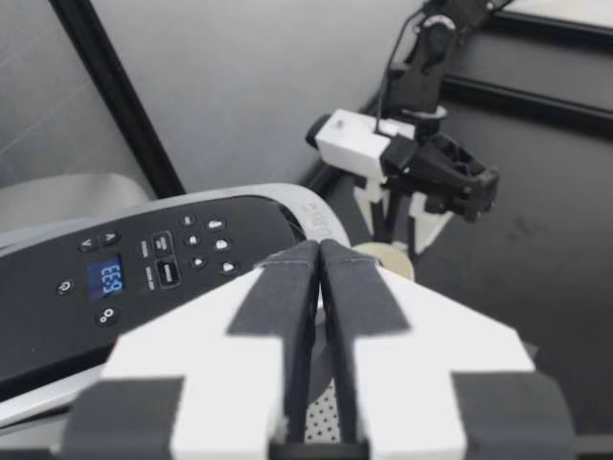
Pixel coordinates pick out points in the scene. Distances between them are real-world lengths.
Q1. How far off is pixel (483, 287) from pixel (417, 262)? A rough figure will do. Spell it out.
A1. Three inches

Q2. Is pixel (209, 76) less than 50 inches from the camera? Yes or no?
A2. Yes

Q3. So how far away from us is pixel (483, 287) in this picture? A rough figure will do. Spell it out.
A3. Twenty-four inches

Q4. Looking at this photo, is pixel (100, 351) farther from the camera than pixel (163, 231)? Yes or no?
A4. No

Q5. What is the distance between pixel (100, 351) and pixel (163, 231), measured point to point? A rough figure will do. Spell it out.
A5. Three inches

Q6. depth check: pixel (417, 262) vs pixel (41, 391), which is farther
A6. Pixel (417, 262)

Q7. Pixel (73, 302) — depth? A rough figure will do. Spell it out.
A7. Eleven inches

